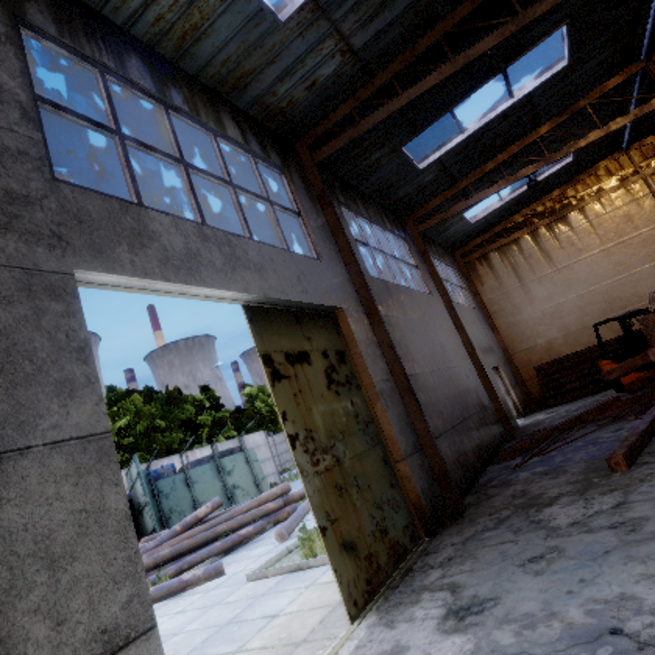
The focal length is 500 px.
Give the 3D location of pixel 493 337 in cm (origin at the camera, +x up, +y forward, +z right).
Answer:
(-35, 2386, 736)

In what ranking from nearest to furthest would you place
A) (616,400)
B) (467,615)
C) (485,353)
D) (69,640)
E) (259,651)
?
(69,640) < (467,615) < (259,651) < (616,400) < (485,353)

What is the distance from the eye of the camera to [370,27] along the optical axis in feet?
28.2

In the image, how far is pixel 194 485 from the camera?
2104 centimetres

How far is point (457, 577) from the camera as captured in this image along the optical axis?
6222 millimetres

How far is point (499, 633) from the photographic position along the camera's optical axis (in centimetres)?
461

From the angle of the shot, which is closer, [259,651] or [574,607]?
[574,607]

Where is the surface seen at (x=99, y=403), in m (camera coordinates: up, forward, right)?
(-0.57, 3.66, -1.74)

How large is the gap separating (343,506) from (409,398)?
333cm

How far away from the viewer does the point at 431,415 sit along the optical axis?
1072 cm

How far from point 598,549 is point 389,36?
850 cm

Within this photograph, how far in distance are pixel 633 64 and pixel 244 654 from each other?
1762 cm

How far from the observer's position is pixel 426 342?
13028mm

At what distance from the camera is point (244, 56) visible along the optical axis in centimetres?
777

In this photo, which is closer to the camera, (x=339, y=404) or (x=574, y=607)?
(x=574, y=607)

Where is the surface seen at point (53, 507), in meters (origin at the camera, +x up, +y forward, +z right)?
(-1.14, 3.07, -1.74)

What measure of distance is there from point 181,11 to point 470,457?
34.1ft

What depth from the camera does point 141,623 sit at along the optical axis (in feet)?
10.9

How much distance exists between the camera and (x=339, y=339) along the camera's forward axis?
347 inches

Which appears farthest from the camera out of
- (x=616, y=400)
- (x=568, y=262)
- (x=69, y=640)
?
(x=568, y=262)

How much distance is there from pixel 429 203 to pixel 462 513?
37.7 feet

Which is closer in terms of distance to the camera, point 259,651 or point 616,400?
point 259,651

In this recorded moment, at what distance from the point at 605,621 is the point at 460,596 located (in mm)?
1652
